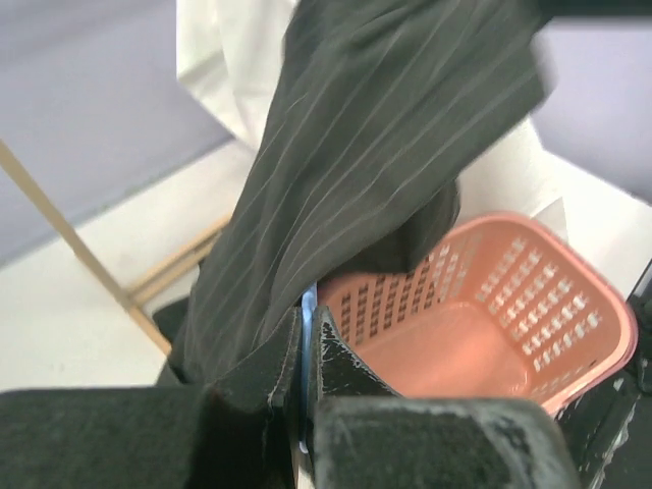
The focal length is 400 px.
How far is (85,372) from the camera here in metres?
0.51

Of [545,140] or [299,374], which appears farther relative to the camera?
[545,140]

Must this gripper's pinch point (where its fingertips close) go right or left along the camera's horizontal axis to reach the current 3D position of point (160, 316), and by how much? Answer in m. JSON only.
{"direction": "left", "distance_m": 0.227}

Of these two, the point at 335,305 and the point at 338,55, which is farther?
the point at 335,305

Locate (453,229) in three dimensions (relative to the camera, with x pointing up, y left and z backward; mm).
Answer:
(21, -142, -459)

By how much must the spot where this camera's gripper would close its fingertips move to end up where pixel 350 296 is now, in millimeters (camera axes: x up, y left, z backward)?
(-27, -29, -271)

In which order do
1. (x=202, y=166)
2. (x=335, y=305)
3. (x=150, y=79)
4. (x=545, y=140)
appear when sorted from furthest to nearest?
1. (x=545, y=140)
2. (x=202, y=166)
3. (x=150, y=79)
4. (x=335, y=305)

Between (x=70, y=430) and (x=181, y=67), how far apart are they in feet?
2.22

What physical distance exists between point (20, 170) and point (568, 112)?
34.11 inches

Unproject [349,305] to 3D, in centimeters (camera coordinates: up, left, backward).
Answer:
(-6.2, -2.0, -43.0)

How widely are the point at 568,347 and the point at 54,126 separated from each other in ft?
2.45

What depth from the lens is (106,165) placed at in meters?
0.67

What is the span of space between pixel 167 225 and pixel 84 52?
271 mm

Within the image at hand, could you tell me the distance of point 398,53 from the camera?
0.595ft

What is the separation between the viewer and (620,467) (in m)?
0.45

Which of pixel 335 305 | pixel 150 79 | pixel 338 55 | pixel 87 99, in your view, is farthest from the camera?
pixel 150 79

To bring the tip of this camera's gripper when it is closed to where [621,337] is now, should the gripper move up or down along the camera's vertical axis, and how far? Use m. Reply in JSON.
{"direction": "down", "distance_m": 0.060}

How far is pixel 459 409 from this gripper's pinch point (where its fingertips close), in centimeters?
11.8

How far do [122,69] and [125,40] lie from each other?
43 mm

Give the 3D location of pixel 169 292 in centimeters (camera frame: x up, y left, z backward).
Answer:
(-6.5, 23.6, -57.6)

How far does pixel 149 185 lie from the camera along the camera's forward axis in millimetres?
715

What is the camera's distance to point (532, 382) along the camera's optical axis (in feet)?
1.63

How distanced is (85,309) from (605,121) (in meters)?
0.93

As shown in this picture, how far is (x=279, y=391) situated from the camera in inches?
2.87

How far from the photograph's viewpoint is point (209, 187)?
0.71 metres

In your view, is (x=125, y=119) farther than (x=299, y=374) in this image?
Yes

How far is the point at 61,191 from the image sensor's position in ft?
2.10
